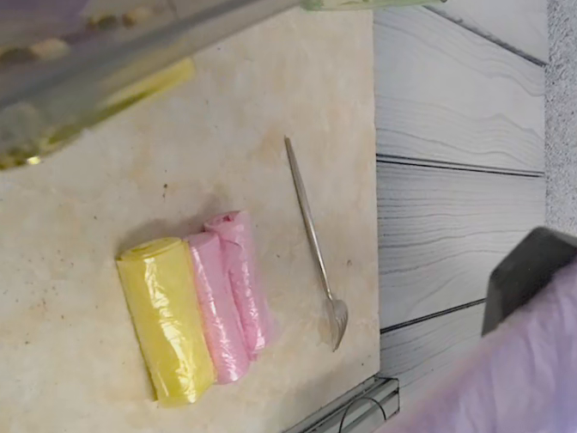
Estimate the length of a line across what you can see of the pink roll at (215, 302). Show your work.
Physical span ≈ 10.7 cm
Edge pixels: (198, 233), (236, 380)
Span in the image = √((236 − 198)² + (380 − 233)²) = 152 px
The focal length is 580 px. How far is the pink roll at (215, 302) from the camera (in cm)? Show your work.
Distance = focal length × physical span ÷ span in the image = 580 × 10.7 ÷ 152 = 40.8 cm
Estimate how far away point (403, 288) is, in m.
0.818
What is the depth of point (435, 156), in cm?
77.8
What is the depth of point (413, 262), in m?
0.809
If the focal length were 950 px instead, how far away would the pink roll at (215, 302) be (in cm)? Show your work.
Distance = focal length × physical span ÷ span in the image = 950 × 10.7 ÷ 152 = 66.9 cm
